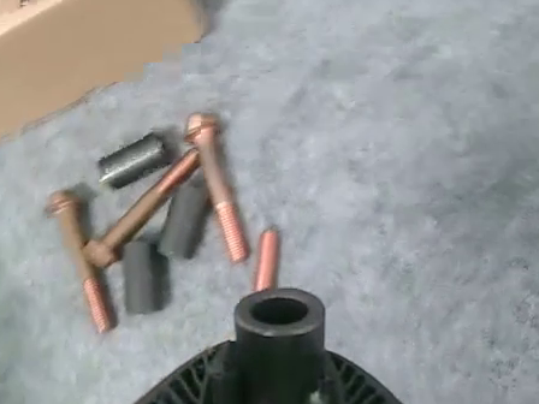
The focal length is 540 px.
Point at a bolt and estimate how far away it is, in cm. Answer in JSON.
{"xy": [202, 124], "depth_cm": 26.8}
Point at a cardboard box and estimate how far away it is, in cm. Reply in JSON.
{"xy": [21, 64], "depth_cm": 25.0}
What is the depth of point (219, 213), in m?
0.269
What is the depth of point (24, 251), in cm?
29.4
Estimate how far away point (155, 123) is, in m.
0.290
